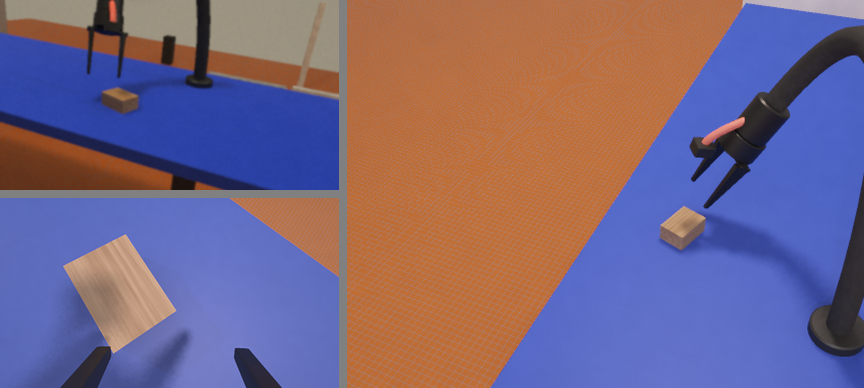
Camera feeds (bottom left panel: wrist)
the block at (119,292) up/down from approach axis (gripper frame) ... 21 millimeters up.
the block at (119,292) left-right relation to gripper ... Left.
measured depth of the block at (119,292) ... 136 millimeters.
